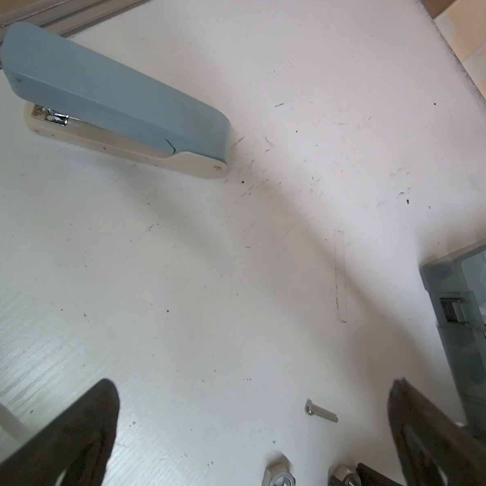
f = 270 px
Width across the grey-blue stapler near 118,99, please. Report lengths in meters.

roughly 0.068 m

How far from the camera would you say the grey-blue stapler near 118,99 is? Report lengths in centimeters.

roughly 17.6 cm

